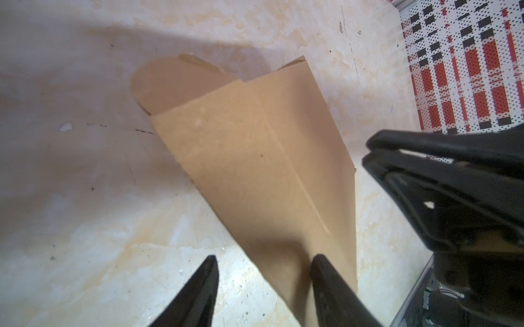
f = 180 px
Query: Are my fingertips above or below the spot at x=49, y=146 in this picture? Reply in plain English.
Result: The fingertips appear below the spot at x=49, y=146 in the picture.
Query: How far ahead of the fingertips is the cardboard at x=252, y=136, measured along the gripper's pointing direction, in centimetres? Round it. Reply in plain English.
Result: To be level with the cardboard at x=252, y=136, the gripper must still advance 2 centimetres.
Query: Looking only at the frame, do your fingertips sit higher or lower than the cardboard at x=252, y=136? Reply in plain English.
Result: The fingertips are lower in the frame.
